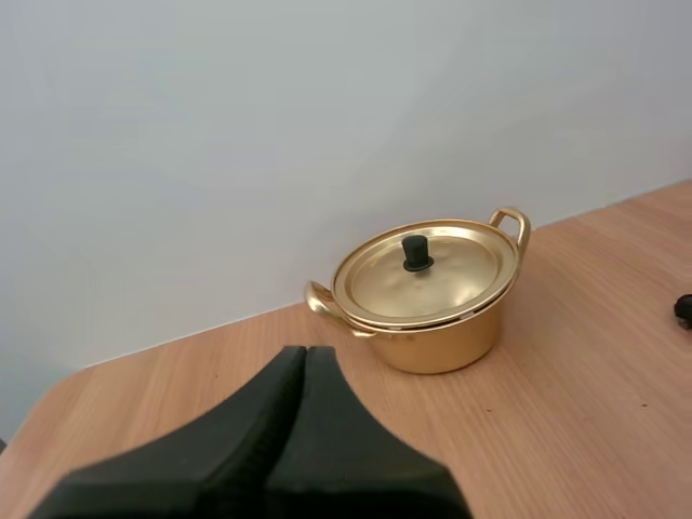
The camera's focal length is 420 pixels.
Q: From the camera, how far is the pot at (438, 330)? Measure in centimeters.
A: 32.7
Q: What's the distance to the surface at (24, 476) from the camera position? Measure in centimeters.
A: 38.9
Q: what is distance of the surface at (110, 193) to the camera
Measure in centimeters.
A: 43.0
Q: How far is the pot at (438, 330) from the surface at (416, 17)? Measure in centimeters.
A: 29.6
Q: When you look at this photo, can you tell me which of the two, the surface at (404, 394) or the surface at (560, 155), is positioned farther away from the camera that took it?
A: surface at (560, 155)
